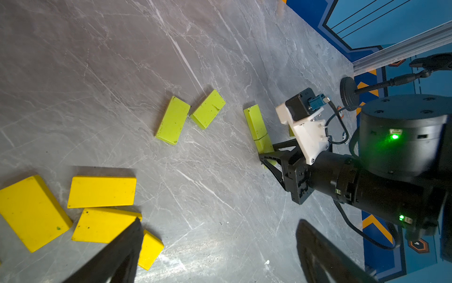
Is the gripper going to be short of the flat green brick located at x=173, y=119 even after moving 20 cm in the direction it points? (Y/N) N
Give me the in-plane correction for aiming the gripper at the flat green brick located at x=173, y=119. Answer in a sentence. Jog 6.7 cm left and 1.0 cm up.
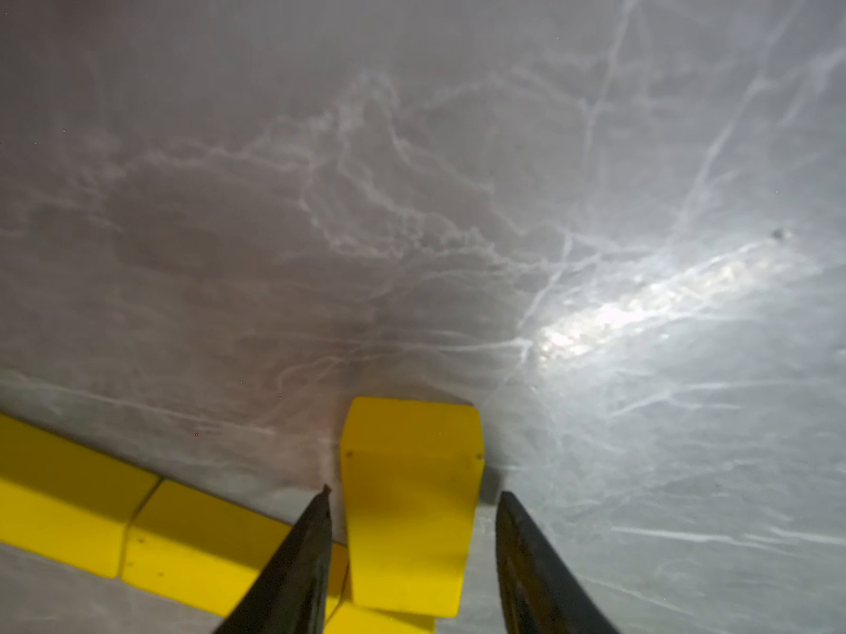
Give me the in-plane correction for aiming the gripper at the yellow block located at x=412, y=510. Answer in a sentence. Jog 0.1 cm left and 1.2 cm up.
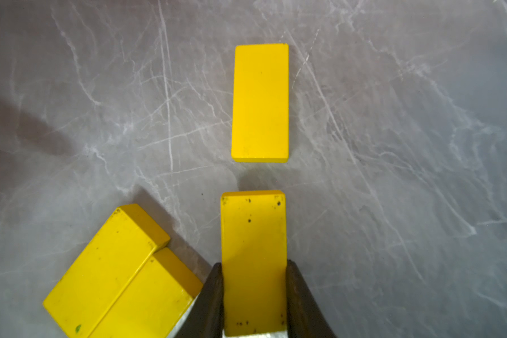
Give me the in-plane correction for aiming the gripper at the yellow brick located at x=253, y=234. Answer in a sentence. Jog 0.2 cm left and 1.8 cm up.
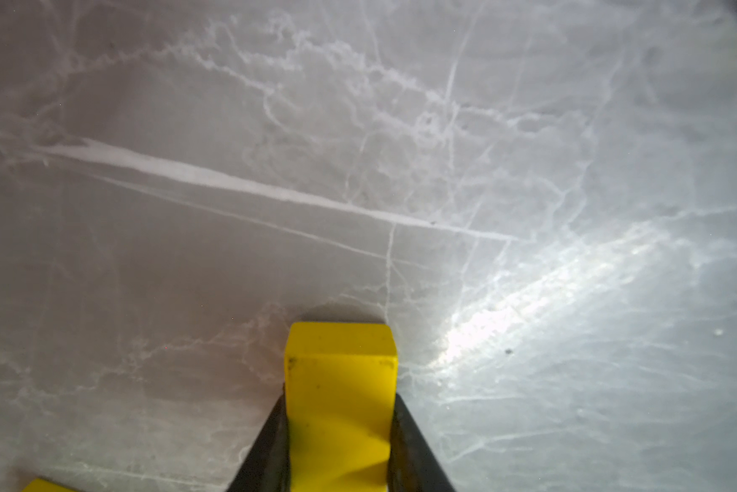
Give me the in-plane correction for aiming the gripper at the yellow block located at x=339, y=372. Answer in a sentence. Jog 0.1 cm left and 2.4 cm up.
